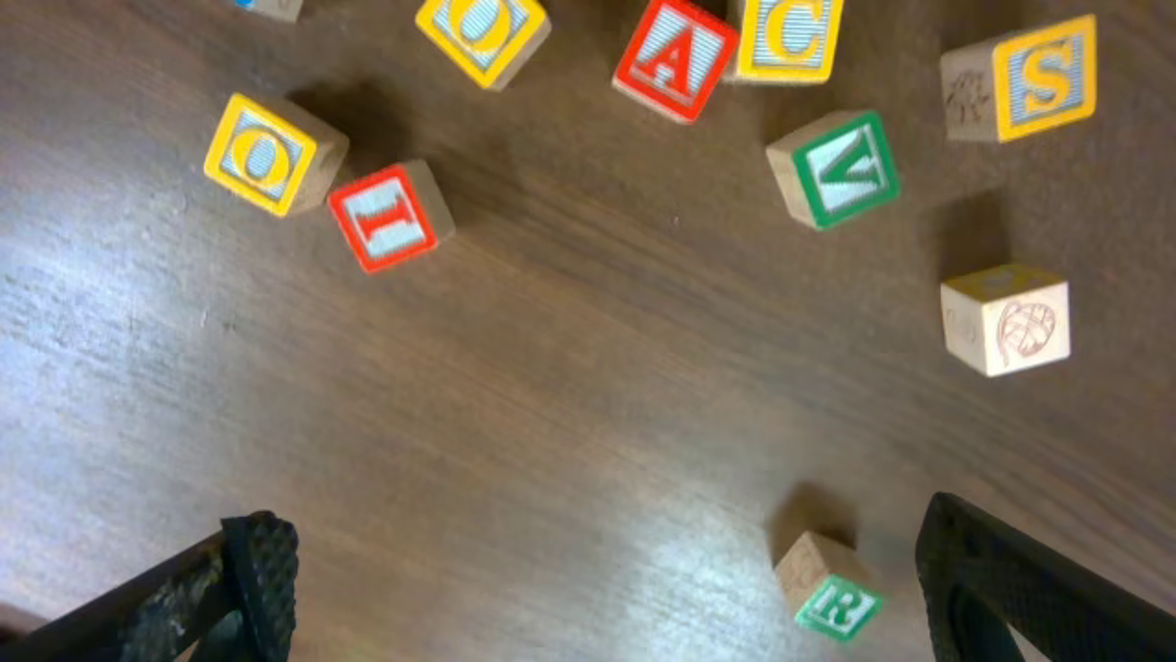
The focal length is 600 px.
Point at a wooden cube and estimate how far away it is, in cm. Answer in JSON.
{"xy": [1006, 304], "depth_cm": 21.3}
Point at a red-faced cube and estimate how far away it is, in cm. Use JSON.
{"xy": [684, 43], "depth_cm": 18.6}
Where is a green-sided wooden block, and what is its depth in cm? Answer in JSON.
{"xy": [831, 159], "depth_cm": 19.7}
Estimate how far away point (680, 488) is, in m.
0.28
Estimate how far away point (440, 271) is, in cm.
24.3
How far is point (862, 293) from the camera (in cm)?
24.3
